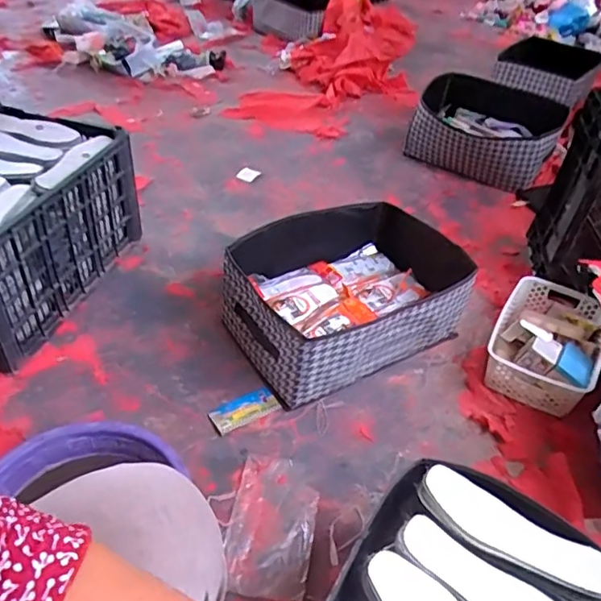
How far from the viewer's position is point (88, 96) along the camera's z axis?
6.729ft

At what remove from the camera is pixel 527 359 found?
3.456 feet

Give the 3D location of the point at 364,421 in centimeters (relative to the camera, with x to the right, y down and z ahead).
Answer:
(11.6, 22.0, 100.8)

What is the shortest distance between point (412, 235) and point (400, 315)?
1.175 feet

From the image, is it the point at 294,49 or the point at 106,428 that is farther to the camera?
the point at 294,49

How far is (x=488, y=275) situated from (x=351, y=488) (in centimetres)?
67.5

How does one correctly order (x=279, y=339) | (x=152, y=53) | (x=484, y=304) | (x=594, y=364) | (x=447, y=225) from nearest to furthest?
(x=279, y=339) < (x=594, y=364) < (x=484, y=304) < (x=447, y=225) < (x=152, y=53)

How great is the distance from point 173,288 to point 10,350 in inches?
14.39

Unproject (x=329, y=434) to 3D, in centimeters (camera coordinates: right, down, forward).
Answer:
(5.2, 23.7, 98.2)

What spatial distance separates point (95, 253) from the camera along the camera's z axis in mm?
1221

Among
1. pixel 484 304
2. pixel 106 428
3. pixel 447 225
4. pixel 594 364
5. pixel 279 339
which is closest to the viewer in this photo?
pixel 106 428

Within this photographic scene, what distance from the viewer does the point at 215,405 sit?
3.354 feet

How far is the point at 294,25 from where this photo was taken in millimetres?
2306

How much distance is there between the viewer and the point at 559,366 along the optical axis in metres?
1.03

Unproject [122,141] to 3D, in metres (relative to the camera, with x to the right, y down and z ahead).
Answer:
(-0.382, -0.342, 1.197)

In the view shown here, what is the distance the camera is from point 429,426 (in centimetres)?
101.4

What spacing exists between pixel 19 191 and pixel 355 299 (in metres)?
0.68

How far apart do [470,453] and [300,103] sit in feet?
4.79

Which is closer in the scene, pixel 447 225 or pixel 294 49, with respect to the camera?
pixel 447 225

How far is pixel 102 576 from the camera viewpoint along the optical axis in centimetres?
28.9

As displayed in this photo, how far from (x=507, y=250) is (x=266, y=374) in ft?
2.63

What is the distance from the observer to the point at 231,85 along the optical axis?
2259 mm
